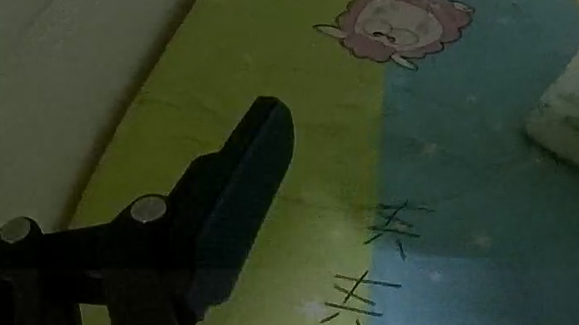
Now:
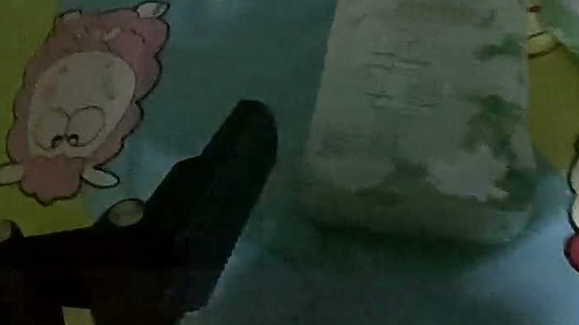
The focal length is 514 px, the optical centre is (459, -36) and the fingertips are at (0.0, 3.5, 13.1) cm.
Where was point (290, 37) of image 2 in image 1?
[539, 57]
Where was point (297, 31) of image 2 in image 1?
[543, 56]
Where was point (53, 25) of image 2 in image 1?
out of view
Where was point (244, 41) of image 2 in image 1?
[513, 46]
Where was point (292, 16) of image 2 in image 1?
[544, 48]
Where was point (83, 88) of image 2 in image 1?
[405, 20]
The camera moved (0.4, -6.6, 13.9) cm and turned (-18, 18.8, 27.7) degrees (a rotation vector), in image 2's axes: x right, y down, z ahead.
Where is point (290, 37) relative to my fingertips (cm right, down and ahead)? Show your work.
In image 1: (539, 57)
Lens distortion: small
With the camera's turn undone = (539, 57) rotated by (18, -18.8, -27.7) degrees = (369, -108)
Parallax in y = -108 − 37 = -145 px
Pixels from centre = -108 − (-36) = -72 px
Depth = (focal length × move down − pixels from centre × move ahead) / parallax = (514 × (-6.6) − (-72) × 13.9) / (-145) = (-3392.4 − (-1000.8)) / (-145) = -2391.6 / (-145) = 16.5 cm
Right of the camera ≈ -5.7 cm
Down from the camera ≈ 2.5 cm
From the fingertips = (right, down, depth) − fingertips = (-5.7, 2.5, 16.5) − (0.0, 3.5, 13.1) = (-5.7, -1.0, 3.4) cm
Between the fingers? no
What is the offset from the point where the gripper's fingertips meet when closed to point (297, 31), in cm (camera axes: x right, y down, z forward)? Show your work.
In image 1: (543, 56)
Lens distortion: small
With the camera's turn undone = (543, 56) rotated by (18, -18.8, -27.7) degrees = (372, -111)
Parallax in y = -111 − 31 = -142 px
Pixels from centre = -111 − (-36) = -75 px
Depth = (focal length × move down − pixels from centre × move ahead) / parallax = (514 × (-6.6) − (-75) × 13.9) / (-142) = (-3392.4 − (-1042.5)) / (-142) = -2349.9 / (-142) = 16.5 cm
Right of the camera ≈ -5.4 cm
Down from the camera ≈ 2.2 cm
From the fingertips = (right, down, depth) − fingertips = (-5.4, 2.2, 16.5) − (0.0, 3.5, 13.1) = (-5.4, -1.3, 3.4) cm
Between the fingers? no
